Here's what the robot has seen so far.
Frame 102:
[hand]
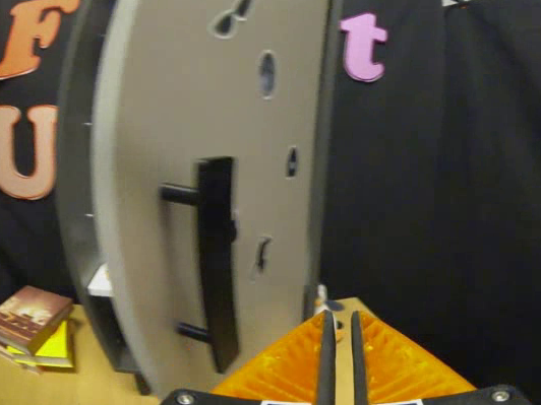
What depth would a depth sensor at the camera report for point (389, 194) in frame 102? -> Around 113.0 cm
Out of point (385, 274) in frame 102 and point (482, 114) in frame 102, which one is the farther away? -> Point (385, 274) in frame 102
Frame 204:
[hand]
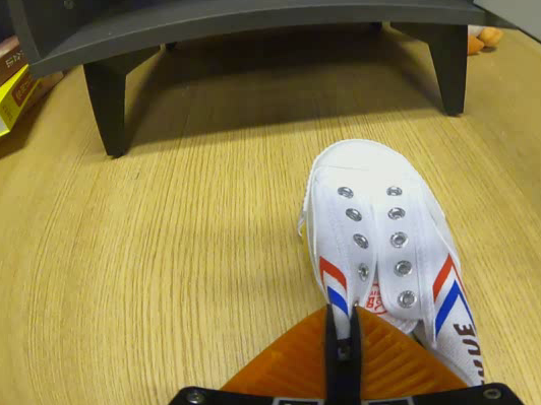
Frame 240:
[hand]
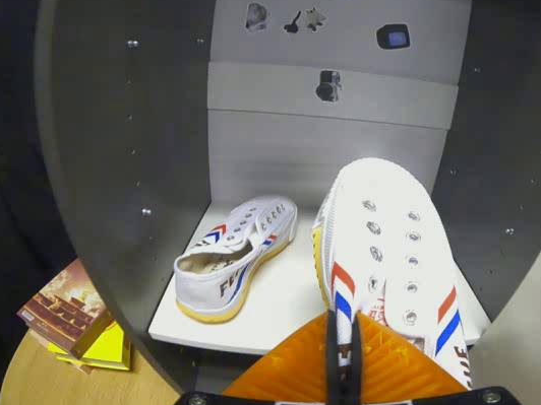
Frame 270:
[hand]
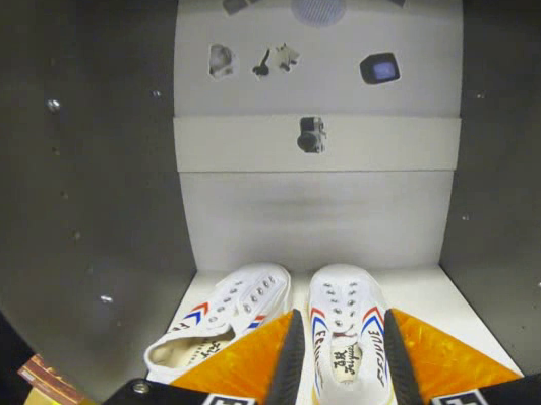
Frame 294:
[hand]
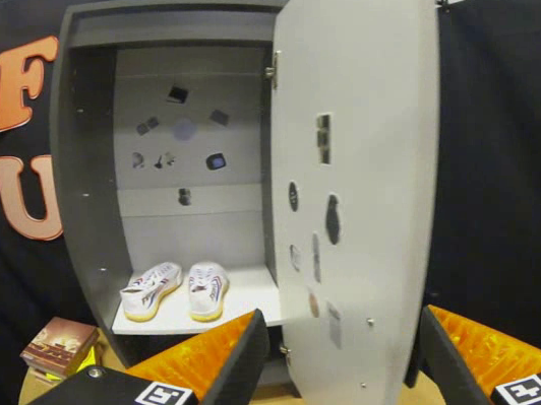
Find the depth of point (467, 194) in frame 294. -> Around 102.6 cm
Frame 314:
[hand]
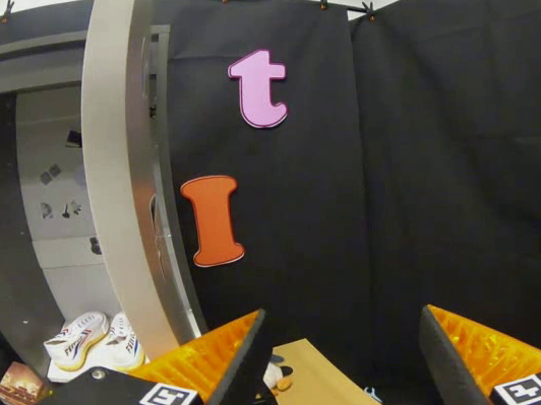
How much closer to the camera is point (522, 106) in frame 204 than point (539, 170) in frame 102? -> 47.3 cm
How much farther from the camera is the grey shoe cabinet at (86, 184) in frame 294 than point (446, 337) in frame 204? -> 44.9 cm
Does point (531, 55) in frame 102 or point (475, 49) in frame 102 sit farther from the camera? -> Point (475, 49) in frame 102
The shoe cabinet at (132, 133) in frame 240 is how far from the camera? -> Around 26.6 cm
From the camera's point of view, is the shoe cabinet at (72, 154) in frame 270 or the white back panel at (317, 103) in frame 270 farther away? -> The white back panel
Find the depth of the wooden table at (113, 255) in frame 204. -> Around 23.2 cm
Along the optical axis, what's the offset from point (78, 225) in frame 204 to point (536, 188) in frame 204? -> Around -5.1 cm
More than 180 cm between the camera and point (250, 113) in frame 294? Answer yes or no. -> No
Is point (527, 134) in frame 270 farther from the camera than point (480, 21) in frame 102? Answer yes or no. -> No
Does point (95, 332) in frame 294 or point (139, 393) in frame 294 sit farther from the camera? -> Point (95, 332) in frame 294
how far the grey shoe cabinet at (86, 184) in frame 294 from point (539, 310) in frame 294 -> Around 126.3 cm
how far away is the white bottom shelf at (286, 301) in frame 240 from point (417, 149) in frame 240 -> Around 31.7 cm
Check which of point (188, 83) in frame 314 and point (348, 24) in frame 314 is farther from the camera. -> Point (348, 24) in frame 314
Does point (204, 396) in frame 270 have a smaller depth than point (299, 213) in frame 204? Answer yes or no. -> Yes
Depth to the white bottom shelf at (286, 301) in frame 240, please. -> Around 33.5 cm
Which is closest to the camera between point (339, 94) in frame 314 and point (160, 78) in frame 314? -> Point (160, 78) in frame 314
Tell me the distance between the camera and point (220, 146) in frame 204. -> Around 28.5 cm
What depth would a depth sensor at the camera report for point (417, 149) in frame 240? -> Around 45.8 cm
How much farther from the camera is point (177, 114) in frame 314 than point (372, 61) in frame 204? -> 60.6 cm
